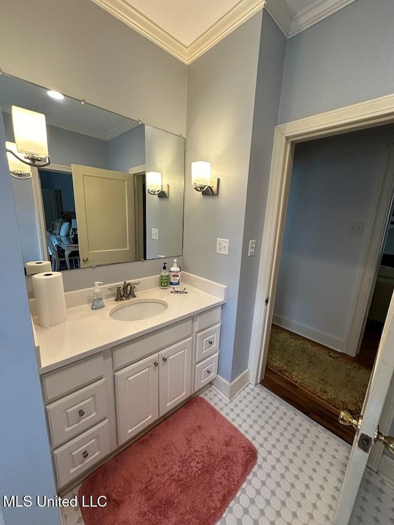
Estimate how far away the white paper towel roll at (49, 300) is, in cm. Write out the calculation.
Opposite edges: (45, 272), (53, 326)
Physical span ~ 29.3 cm
Span in the image = sqrt((53 - 45)**2 + (326 - 272)**2) = 55 px
Focal length ~ 210 px
Depth = focal length * physical span / span in the image = 210 * 29.3 / 55 = 111.9 cm
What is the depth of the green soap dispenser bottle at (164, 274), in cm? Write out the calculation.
Opposite edges: (164, 262), (164, 289)
Physical span ~ 22.4 cm
Span in the image = 289 - 262 = 27 px
Depth = focal length * physical span / span in the image = 210 * 22.4 / 27 = 174.2 cm
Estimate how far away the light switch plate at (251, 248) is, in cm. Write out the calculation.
Opposite edges: (252, 239), (251, 256)
Physical span ~ 12.5 cm
Span in the image = sqrt((252 - 251)**2 + (256 - 239)**2) = 17 px
Depth = focal length * physical span / span in the image = 210 * 12.5 / 17 = 154.4 cm
